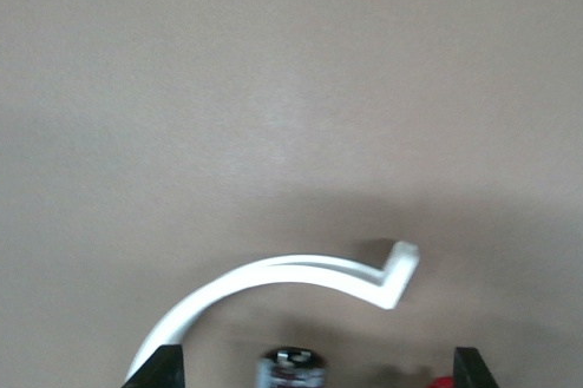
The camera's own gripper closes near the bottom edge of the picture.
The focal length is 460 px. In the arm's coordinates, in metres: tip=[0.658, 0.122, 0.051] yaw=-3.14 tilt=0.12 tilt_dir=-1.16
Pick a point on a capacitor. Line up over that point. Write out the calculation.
Capacitor: at (289, 370)
Where the gripper would land: (331, 329)
Offset right in the picture ≈ -0.016 m
Offset up in the picture ≈ -0.011 m
Picture right, in the arm's axes = (cos(yaw), sin(yaw)) = (cos(-3.14), sin(-3.14)) = (-1.000, -0.002)
Picture up, in the arm's axes = (-sin(yaw), cos(yaw)) = (0.002, -1.000)
Move = offset right × picture right + offset up × picture up = -0.016 × (-1.000, -0.002) + (-0.011) × (0.002, -1.000) = (0.016, 0.011) m
Target = tip + move = (0.658, 0.122) + (0.016, 0.011) = (0.674, 0.133) m
Length of the move = √(0.016² + 0.011²) = 0.019 m
Lined up to begin with (within 0.02 m)? 0.019 < 0.02, so yes
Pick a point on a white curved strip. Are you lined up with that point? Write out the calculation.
White curved strip: at (379, 287)
Where the gripper would land: (331, 329)
Offset right in the picture ≈ 0.023 m
Offset up in the picture ≈ 0.025 m
Picture right, in the arm's axes = (cos(yaw), sin(yaw)) = (cos(-3.14), sin(-3.14)) = (-1.000, -0.002)
Picture up, in the arm's axes = (-sin(yaw), cos(yaw)) = (0.002, -1.000)
Move = offset right × picture right + offset up × picture up = 0.023 × (-1.000, -0.002) + 0.025 × (0.002, -1.000) = (-0.023, -0.025) m
Target = tip + move = (0.658, 0.122) + (-0.023, -0.025) = (0.635, 0.097) m
Length of the move = √((-0.023)² + (-0.025)²) = 0.034 m
Lined up (within 0.02 m)? 0.034 ≥ 0.02, so no
